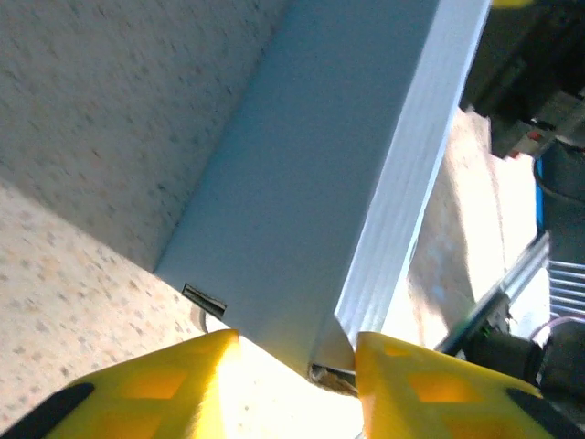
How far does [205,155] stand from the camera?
0.656 feet

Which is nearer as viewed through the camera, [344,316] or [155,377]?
[155,377]

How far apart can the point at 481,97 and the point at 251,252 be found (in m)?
0.164

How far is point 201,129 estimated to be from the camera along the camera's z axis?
0.647 ft

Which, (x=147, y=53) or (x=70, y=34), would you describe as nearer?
(x=70, y=34)

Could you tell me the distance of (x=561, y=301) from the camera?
2.144ft

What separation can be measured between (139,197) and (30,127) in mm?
53

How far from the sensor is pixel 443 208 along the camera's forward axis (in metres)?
0.380

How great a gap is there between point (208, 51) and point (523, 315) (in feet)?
2.079

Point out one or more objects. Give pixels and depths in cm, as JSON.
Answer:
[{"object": "box", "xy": [302, 201], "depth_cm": 12.1}]

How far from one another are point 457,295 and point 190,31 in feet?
1.280

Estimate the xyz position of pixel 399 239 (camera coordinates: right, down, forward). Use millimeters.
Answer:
(32, 6, 104)

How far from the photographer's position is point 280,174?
0.139 metres

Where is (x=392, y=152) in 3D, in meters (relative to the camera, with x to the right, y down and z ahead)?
(0.029, -0.019, 0.104)

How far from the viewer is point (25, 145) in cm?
14.7

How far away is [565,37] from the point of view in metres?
0.172

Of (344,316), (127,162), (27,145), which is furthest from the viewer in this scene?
(127,162)

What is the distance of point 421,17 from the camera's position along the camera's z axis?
0.117 metres
